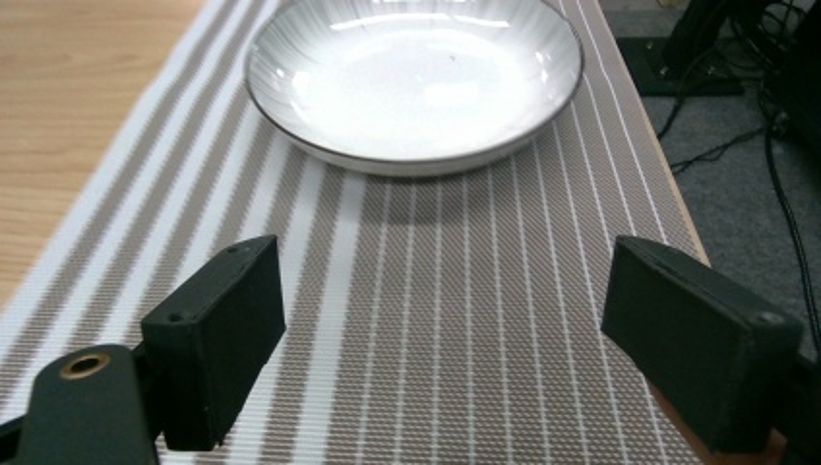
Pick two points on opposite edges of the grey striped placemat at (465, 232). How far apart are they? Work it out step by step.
Real size: about 30.4 cm
Edge pixels: (59, 232), (694, 232)
Size in the image = 694 - 59 = 635 px
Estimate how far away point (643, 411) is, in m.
0.149
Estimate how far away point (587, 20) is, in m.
0.300
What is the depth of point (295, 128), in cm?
22.3
